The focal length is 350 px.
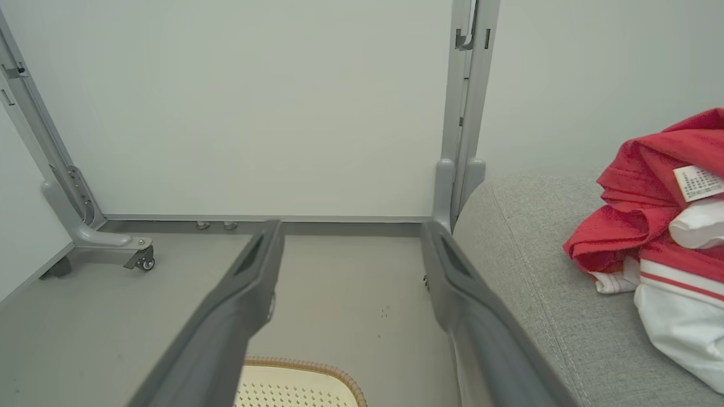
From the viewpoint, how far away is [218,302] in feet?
0.26

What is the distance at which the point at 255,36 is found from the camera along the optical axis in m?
0.67

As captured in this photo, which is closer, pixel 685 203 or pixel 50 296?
pixel 685 203

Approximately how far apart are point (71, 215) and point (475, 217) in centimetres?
93.5

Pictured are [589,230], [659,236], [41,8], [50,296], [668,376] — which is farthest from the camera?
[50,296]

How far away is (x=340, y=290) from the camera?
0.77 m

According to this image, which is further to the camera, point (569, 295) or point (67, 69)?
point (67, 69)

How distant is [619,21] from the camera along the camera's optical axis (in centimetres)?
62.4

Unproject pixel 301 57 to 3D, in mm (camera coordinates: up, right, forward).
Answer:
(297, -123, 690)

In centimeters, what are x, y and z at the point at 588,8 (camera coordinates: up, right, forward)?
(34.3, 39.9, 61.7)

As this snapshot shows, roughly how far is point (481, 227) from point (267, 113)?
52.2cm

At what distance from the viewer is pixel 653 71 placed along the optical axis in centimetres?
66.3

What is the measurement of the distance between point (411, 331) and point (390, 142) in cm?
39.7

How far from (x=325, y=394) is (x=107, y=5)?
2.736 ft

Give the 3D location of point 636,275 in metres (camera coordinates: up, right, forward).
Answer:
(-0.058, 0.222, 0.288)

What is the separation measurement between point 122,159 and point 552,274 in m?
0.96

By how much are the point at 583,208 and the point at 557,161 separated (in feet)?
1.38

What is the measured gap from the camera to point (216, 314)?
0.07 m

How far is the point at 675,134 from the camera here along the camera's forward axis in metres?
0.27

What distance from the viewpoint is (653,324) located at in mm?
250

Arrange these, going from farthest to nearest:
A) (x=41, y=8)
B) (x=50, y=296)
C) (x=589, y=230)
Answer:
(x=50, y=296) → (x=41, y=8) → (x=589, y=230)

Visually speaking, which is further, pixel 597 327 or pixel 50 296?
pixel 50 296

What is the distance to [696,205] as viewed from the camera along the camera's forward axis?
25.0 cm
